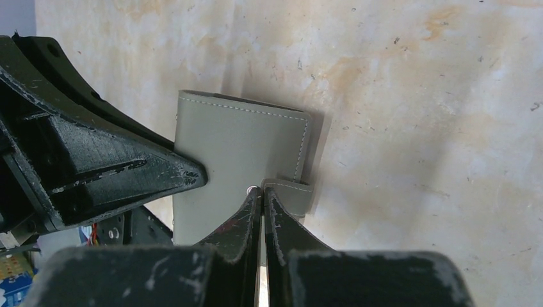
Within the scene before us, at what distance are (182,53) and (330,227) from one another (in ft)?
0.588

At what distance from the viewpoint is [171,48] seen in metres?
0.237

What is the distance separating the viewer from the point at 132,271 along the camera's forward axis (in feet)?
0.103

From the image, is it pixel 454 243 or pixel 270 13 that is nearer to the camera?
pixel 454 243

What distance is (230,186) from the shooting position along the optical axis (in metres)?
0.165

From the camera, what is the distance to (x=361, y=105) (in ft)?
0.474

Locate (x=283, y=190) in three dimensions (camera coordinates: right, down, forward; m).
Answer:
(0.007, 0.020, 0.159)

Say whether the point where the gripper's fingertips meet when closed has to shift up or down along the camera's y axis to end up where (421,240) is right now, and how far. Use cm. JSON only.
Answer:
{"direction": "down", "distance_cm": 2.1}

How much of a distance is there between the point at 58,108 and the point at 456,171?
0.189 meters

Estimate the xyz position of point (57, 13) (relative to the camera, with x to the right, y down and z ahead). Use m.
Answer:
(-0.302, -0.200, 0.386)

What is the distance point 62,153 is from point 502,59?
211 millimetres

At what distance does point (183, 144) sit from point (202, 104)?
27 millimetres

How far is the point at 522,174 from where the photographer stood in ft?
0.357

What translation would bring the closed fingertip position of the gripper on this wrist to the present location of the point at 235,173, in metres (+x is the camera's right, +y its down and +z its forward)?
(-0.017, -0.010, 0.014)

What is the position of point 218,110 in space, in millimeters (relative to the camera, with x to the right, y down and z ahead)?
(-30, -25, 153)

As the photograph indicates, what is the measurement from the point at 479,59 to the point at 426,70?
1.9cm

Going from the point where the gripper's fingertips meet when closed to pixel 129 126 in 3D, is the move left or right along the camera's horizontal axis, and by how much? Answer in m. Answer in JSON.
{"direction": "left", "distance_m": 0.081}

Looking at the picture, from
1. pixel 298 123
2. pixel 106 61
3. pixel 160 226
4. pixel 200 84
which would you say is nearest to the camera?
pixel 298 123

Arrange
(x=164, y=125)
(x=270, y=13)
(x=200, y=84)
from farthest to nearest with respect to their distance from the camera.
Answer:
1. (x=164, y=125)
2. (x=200, y=84)
3. (x=270, y=13)

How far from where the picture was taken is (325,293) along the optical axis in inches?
1.19

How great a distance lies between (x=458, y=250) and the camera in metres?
0.125

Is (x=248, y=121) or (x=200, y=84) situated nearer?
(x=248, y=121)

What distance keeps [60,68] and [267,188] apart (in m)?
0.136

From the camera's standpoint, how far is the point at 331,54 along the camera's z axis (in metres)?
0.151

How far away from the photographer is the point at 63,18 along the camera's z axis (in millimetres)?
375

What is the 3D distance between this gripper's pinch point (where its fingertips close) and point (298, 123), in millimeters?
42
